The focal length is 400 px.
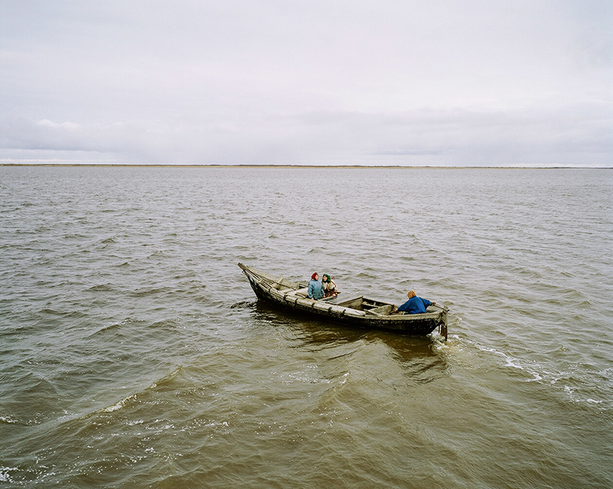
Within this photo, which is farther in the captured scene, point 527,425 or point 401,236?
point 401,236

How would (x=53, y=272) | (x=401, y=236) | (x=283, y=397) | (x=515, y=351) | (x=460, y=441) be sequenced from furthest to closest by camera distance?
1. (x=401, y=236)
2. (x=53, y=272)
3. (x=515, y=351)
4. (x=283, y=397)
5. (x=460, y=441)

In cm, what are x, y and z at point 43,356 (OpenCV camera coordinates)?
(-867, 368, 1326)

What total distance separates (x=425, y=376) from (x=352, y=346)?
2.89 metres

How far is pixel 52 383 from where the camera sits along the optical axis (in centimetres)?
1177

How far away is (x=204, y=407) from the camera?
35.2 feet

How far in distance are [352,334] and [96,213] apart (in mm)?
41438

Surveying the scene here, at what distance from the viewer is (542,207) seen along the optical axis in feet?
185

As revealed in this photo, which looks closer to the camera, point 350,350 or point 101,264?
point 350,350

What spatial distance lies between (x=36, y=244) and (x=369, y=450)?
29.5 metres

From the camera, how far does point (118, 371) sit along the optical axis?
12.6 metres

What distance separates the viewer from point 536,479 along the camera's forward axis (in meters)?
8.40

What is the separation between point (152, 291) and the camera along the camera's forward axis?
2000 centimetres

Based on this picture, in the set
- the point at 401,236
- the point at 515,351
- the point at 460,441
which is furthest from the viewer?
the point at 401,236

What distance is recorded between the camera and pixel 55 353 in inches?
531

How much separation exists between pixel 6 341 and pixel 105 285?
6427 mm

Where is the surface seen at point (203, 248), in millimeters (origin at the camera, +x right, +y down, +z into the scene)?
(-7647, 316, 29906)

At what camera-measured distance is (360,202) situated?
6838cm

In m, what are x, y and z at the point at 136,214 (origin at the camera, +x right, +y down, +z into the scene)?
(-19.62, -3.45, 46.59)

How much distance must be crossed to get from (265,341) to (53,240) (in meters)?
24.1

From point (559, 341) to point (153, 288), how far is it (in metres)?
17.9

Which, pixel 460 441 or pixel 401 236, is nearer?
pixel 460 441

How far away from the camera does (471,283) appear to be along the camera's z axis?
845 inches
